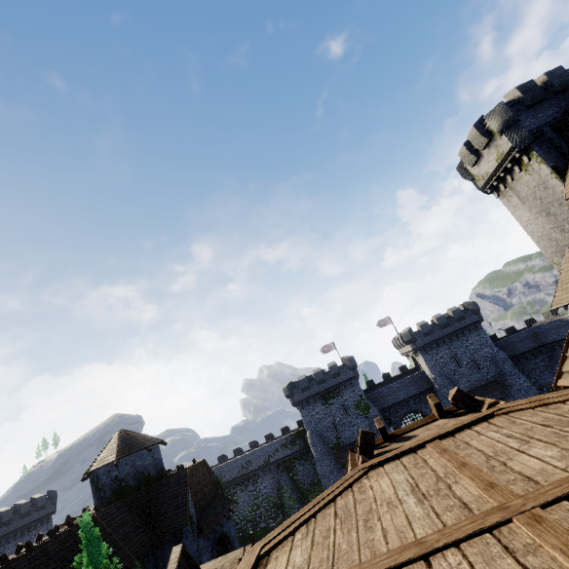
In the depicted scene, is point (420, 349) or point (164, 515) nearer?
point (164, 515)

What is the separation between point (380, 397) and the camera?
48.2 meters

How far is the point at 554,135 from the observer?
2160 centimetres

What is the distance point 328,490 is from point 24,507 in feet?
200

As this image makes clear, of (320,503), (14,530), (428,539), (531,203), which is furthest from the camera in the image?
(14,530)

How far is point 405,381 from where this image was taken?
158 ft

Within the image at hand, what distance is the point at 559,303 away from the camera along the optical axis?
2153 cm

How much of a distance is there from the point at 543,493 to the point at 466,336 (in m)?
49.8

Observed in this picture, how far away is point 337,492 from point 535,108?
29163 mm

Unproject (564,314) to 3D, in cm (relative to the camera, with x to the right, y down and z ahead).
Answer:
(3967, 424, 4453)

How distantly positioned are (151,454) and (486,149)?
37.5 metres

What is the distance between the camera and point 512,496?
115 inches

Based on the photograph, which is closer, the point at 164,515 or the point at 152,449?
the point at 164,515

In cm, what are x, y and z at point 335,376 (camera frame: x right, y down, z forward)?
(759, 1375, 4670)

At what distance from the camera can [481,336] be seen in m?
45.4

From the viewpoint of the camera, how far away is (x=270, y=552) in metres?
4.05

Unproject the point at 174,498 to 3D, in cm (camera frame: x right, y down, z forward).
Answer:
(-819, 1597, 2343)

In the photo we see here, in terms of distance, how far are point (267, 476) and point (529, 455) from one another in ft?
173

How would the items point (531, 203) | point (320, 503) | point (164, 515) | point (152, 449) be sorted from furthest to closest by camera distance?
1. point (152, 449)
2. point (531, 203)
3. point (164, 515)
4. point (320, 503)

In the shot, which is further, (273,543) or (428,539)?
(273,543)

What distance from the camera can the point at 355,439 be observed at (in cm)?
4468

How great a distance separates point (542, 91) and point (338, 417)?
42.1 meters

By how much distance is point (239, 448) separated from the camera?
2109 inches
